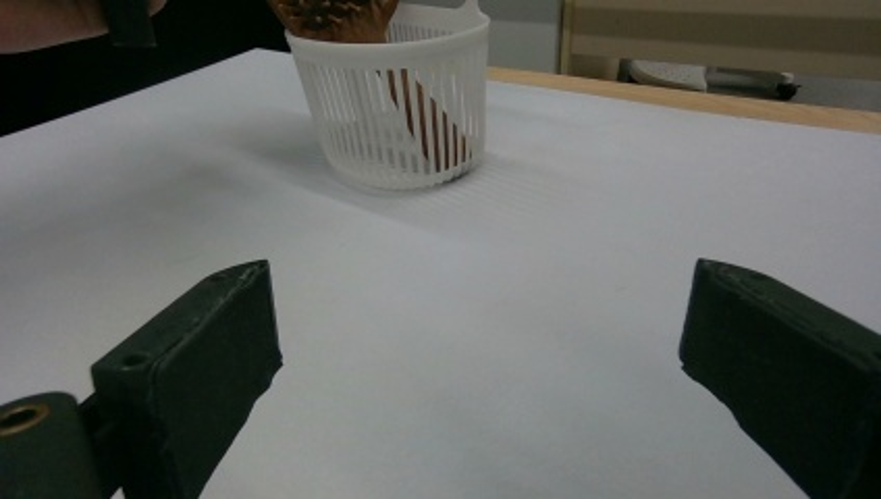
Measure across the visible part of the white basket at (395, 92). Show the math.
Actual size ≈ 11.5 cm
Opposite edges: (315, 121), (486, 77)
Apparent size = sqrt((486 - 315)^2 + (121 - 77)^2) = 177 px
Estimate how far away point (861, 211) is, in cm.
25.2
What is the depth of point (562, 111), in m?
0.391
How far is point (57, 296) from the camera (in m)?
0.254
